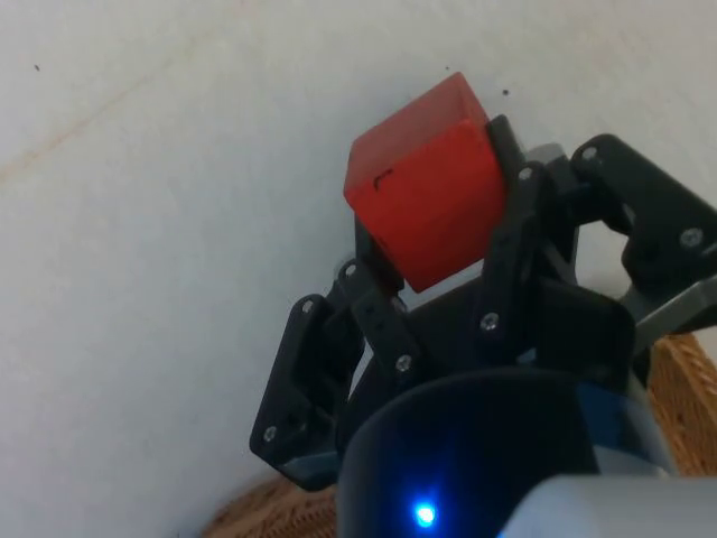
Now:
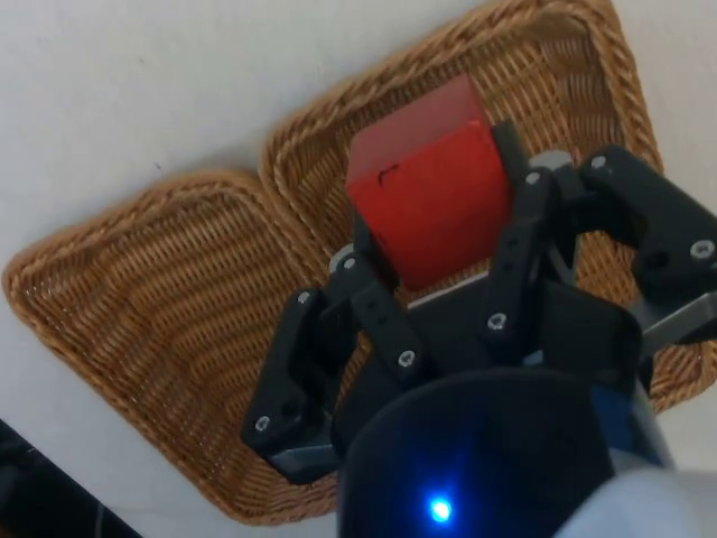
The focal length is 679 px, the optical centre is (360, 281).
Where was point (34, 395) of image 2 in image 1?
out of view
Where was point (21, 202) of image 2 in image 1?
[146, 501]
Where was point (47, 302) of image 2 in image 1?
out of view
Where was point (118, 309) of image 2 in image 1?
out of view
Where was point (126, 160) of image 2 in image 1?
[240, 458]
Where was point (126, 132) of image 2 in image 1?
[239, 437]
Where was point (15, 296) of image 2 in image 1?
out of view
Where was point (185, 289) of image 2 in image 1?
out of view
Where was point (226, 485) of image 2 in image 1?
out of view
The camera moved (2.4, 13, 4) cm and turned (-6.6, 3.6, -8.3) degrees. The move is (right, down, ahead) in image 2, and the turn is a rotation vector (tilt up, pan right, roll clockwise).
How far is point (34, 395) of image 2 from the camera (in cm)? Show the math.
Same point in image 1: out of view, so can't triangulate
Depth by eye ≈ 58.7 cm
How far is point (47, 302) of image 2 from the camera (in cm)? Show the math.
Same point in image 1: out of view, so can't triangulate
Depth by eye ≈ 45.3 cm
